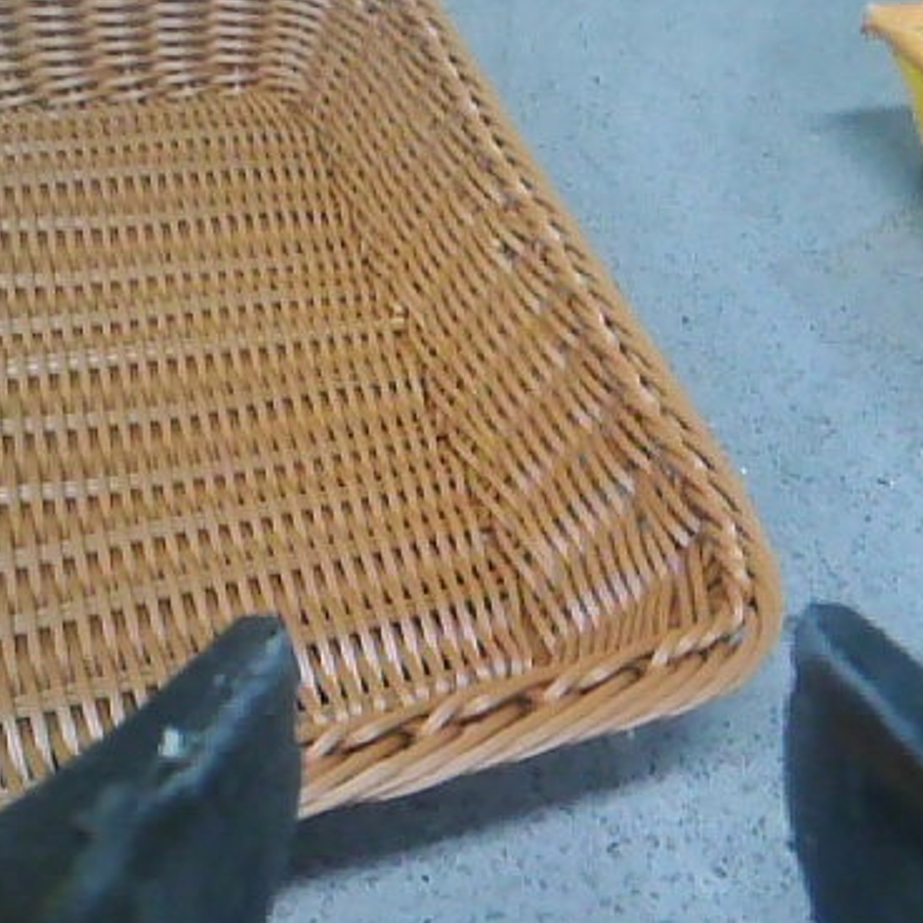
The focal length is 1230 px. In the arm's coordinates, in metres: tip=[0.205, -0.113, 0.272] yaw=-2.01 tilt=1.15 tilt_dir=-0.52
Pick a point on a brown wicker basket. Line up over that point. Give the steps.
Brown wicker basket: at (174, 302)
Spot straight below the gripper: below the picture
Gap right in the picture ≈ -0.078 m
Gap up in the picture ≈ 0.224 m
Picture right, in the arm's axes = (cos(yaw), sin(yaw)) = (cos(-2.01), sin(-2.01)) = (-0.425, -0.905)
Picture up, in the arm's axes = (-sin(yaw), cos(yaw)) = (0.905, -0.425)
Move = gap right · picture right + gap up · picture up = -0.078 · (-0.425, -0.905) + 0.224 · (0.905, -0.425) = (0.236, -0.025) m
Target = tip + move = (0.205, -0.113) + (0.236, -0.025) = (0.441, -0.138) m
Distance to move = √(0.236² + (-0.025)²) = 0.237 m
Lined up to begin with (within 0.02 m)? 0.237 ≥ 0.02, so no
